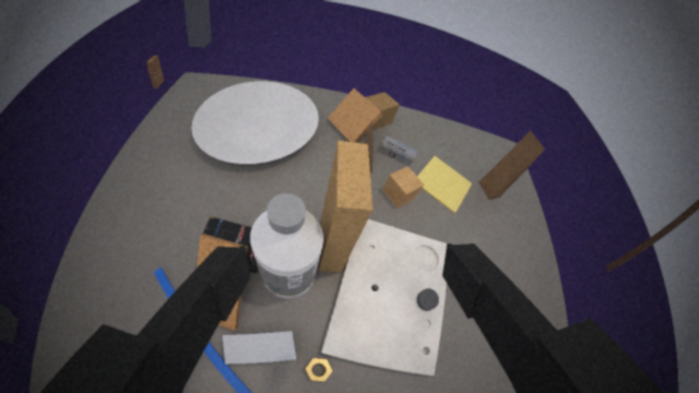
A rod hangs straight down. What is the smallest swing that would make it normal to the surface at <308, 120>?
approximately 23 deg
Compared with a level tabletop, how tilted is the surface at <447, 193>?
approximately 0 deg
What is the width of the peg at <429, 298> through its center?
approximately 2.9 cm
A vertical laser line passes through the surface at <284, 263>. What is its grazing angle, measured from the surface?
approximately 34 deg
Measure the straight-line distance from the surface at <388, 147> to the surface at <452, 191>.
approximately 13.9 cm
